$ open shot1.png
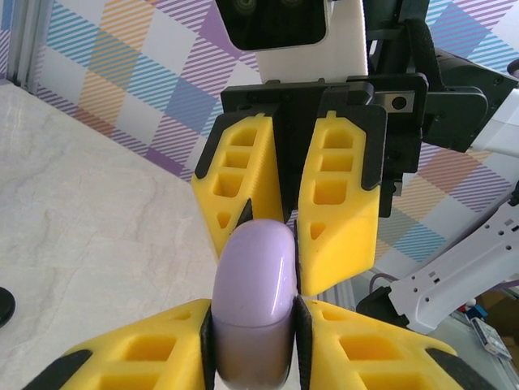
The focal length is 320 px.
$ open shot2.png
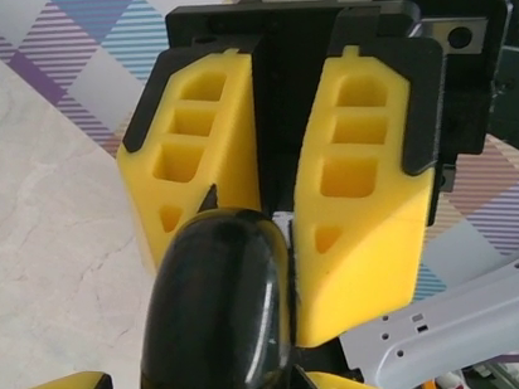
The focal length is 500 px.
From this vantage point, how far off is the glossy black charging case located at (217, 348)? 6.9 centimetres
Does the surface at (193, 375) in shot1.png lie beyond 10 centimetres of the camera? No
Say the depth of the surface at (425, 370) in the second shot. 42.3 centimetres
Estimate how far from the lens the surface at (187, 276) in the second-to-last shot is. 48.1 centimetres
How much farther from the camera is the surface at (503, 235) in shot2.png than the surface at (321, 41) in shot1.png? 59.2 centimetres
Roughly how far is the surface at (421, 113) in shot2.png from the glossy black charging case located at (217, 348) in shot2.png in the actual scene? 6.6 centimetres
